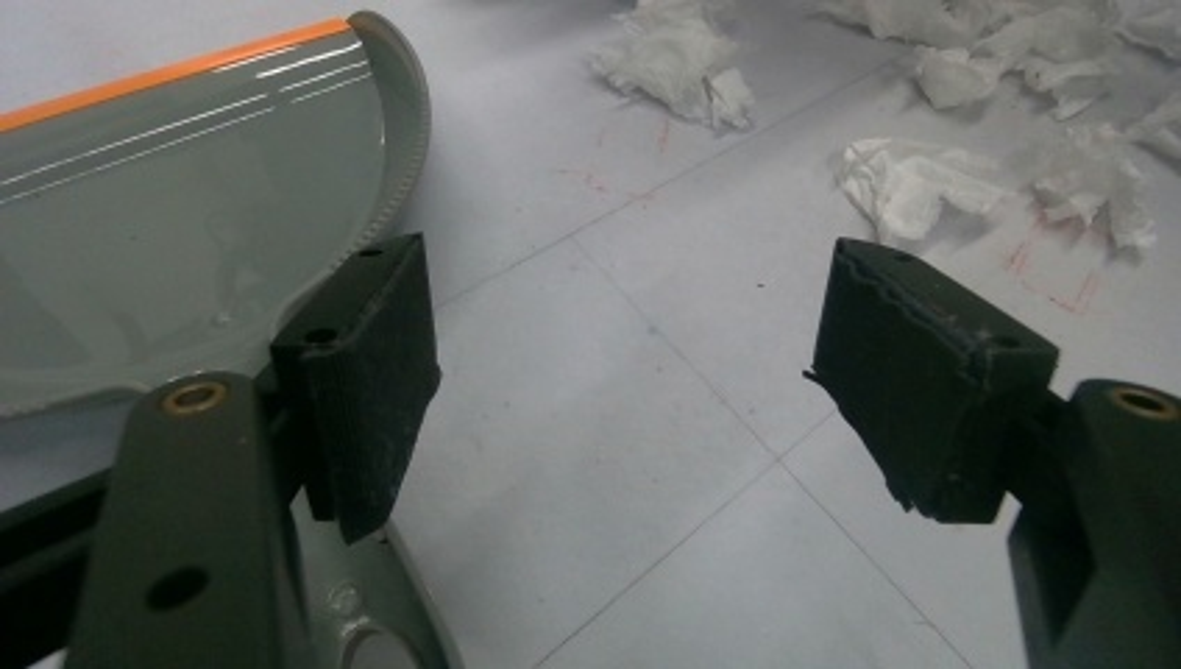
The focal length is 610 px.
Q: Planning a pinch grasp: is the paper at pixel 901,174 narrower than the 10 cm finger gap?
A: Yes
